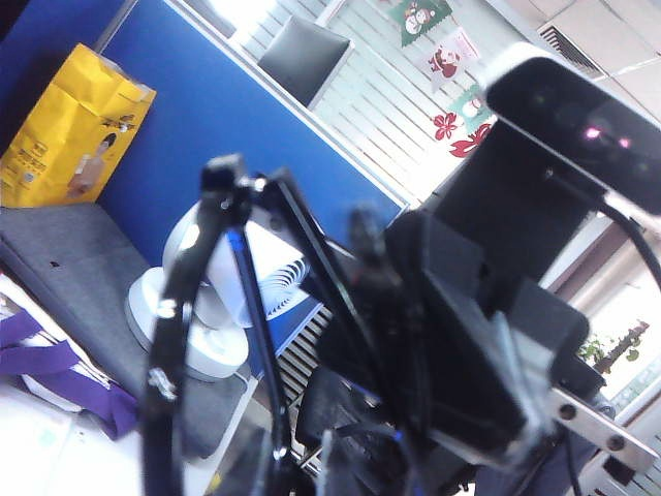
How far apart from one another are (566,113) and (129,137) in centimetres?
82.3

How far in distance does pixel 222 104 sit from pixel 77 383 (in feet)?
1.68

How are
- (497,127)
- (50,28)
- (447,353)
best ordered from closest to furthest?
(447,353) < (497,127) < (50,28)

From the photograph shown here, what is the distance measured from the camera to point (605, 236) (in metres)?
2.43

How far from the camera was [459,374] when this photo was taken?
0.11m

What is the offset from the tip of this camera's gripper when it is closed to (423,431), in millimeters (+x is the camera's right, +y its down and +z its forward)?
(30, 6, 19)

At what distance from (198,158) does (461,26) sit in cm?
178.3

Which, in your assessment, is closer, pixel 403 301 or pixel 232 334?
pixel 403 301

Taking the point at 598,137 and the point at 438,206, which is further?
the point at 438,206

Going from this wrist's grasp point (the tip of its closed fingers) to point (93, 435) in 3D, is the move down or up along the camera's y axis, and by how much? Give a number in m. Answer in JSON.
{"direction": "down", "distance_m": 0.185}

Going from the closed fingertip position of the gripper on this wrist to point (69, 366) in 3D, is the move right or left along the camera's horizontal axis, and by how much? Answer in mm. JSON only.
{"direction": "left", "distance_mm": 302}

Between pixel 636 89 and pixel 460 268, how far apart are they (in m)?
2.73

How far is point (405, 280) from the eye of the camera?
14.7 cm

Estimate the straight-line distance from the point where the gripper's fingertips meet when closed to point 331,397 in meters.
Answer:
1.81

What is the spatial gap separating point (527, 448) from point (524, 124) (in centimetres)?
10.6

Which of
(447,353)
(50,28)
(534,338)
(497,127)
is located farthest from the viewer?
(50,28)

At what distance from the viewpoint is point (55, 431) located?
0.52 metres

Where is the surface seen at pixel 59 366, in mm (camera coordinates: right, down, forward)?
(-317, 133, 534)

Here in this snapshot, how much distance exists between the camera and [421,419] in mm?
113

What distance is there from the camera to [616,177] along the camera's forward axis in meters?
0.15

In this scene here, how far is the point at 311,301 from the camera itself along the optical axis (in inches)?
35.19

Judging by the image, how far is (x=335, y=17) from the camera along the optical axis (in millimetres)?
2207

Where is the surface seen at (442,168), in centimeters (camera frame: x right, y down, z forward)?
(49.5, -38.6, 224.9)

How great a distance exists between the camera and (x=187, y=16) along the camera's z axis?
2.708 feet

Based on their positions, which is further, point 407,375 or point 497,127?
point 497,127

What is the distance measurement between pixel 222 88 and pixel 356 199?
308 mm

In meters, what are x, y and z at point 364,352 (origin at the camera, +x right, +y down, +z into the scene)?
(0.008, 0.032, 0.146)
